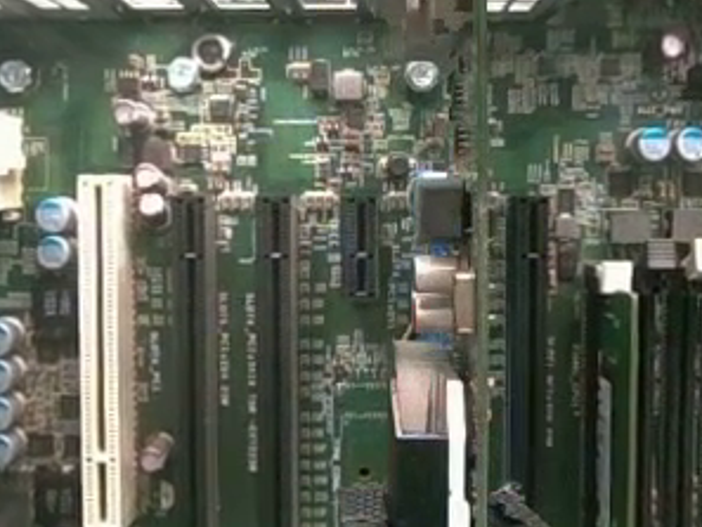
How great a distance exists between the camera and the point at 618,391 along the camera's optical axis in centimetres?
21.0

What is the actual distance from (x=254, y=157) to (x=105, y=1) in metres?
0.050

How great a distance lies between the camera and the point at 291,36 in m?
0.228

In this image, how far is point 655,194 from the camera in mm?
228

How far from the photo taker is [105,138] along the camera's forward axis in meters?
0.231

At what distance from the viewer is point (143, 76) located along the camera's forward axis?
0.230 metres

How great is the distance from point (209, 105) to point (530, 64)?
3.15 inches

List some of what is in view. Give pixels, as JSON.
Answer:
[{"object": "gpu", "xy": [429, 480]}]

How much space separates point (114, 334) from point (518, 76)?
4.55 inches

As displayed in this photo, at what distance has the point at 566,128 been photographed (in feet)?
0.747

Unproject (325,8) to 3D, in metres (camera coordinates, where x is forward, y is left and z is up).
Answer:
(0.221, 0.006, 0.061)

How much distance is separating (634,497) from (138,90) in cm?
15.8

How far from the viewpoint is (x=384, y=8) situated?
20.6 cm

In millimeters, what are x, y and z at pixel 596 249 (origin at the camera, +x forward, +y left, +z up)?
(229, -61, 4)

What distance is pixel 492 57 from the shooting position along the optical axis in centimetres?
22.7
